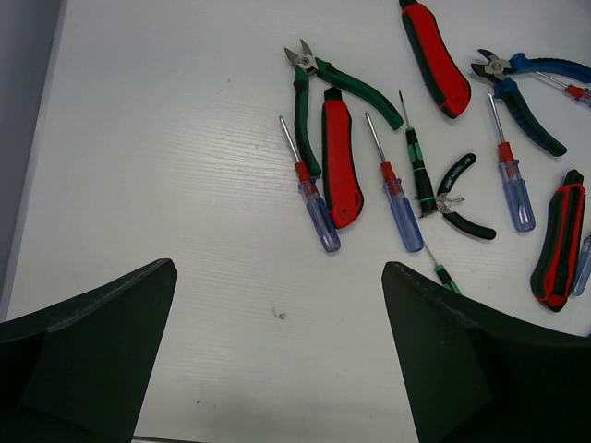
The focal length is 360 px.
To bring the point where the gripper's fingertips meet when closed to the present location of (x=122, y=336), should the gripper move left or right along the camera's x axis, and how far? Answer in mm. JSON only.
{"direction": "left", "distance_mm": 44}

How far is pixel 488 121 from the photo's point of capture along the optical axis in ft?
1.353

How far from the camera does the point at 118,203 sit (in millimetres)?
381

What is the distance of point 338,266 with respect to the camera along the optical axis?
0.388m

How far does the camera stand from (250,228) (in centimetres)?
38.6

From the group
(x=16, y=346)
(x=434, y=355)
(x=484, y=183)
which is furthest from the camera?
(x=484, y=183)

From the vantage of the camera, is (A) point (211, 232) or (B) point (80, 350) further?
(A) point (211, 232)

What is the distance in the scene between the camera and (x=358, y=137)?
0.402 meters

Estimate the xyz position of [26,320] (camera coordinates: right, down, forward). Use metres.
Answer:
(-0.062, 0.022, 0.084)

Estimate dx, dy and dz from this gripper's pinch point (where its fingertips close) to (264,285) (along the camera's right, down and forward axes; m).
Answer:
(-0.023, 0.045, 0.232)

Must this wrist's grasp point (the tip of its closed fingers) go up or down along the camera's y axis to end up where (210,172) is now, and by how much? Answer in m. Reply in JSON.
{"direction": "up", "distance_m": 0.076}

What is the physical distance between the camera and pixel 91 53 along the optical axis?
395 mm

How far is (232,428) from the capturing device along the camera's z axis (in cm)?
36.7

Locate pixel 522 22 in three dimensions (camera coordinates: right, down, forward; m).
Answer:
(0.276, -0.245, 0.426)

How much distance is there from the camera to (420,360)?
0.352 ft

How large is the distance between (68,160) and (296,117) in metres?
0.249

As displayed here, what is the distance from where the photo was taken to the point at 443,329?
0.300 feet

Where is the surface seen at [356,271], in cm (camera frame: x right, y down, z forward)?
(7.0, 4.8, 38.8)

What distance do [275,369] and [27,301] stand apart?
0.266 metres

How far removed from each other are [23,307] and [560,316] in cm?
57.5

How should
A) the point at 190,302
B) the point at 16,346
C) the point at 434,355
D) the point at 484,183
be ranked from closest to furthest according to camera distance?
the point at 16,346 → the point at 434,355 → the point at 190,302 → the point at 484,183

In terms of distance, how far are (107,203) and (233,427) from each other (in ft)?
0.880

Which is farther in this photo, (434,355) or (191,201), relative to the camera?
(191,201)

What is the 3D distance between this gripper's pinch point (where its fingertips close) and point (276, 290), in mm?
238

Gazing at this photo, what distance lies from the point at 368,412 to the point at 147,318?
1.077 ft

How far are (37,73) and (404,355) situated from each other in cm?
48.3

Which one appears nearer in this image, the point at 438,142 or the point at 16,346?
the point at 16,346
